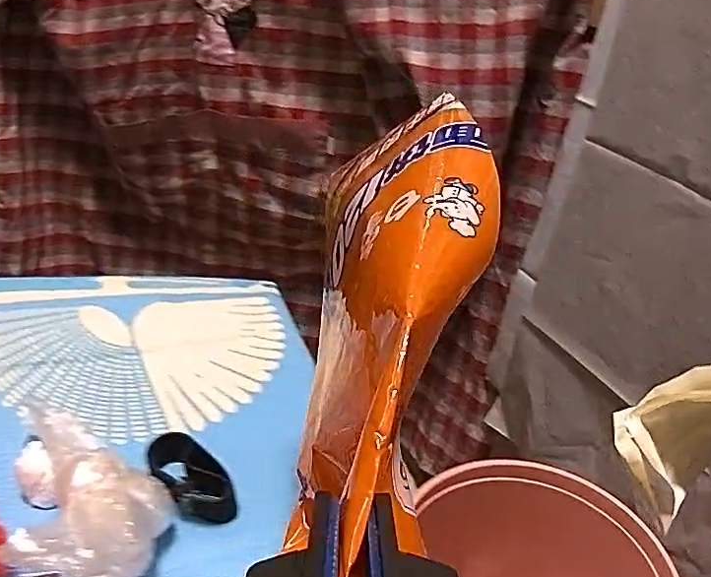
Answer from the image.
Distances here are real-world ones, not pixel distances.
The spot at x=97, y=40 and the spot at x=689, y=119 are 65.0 cm apart.
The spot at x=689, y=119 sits 42.6 cm from the camera.
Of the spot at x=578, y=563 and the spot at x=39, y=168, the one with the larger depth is the spot at x=39, y=168.
